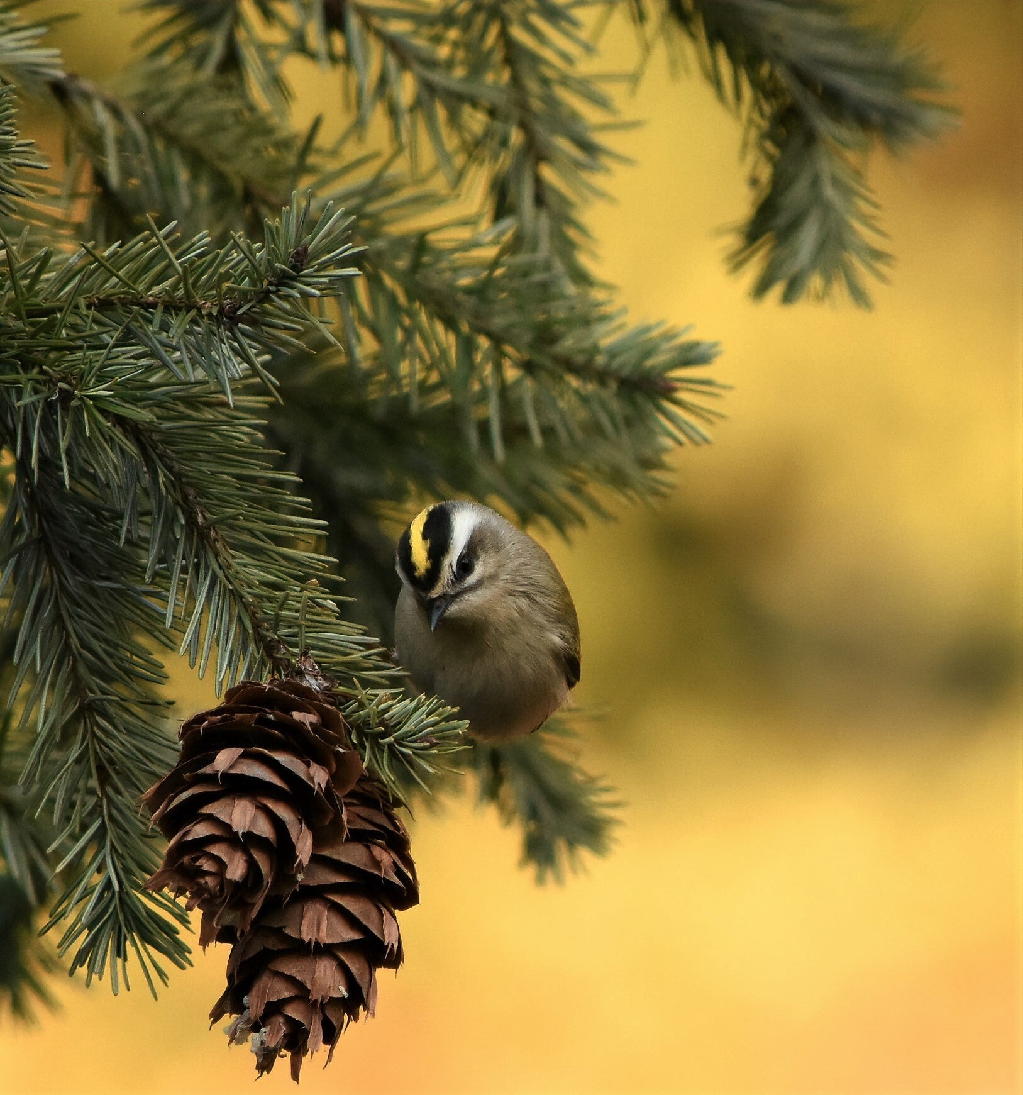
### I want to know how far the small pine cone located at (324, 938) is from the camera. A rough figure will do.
14 inches

